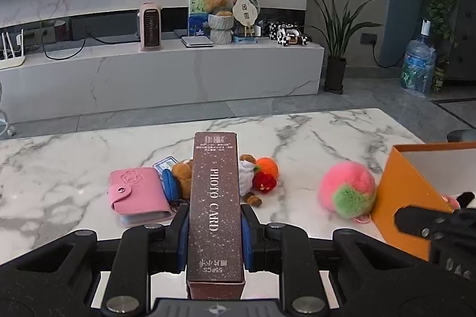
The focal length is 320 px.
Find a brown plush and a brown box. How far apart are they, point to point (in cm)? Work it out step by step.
Brown plush: at (215, 1), depth ≈ 165.1 cm
Brown box: at (213, 252), depth ≈ 11.8 cm
Offset across the image ≈ 79.8 cm
Depth offset = 165.1 - 11.8 = 153.3 cm
Total distance = √(offset across the image² + depth offset²) = √(79.8² + 153.3²) = 172.8 cm
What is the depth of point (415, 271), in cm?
6.4
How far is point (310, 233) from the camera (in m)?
0.401
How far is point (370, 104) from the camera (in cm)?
186.9
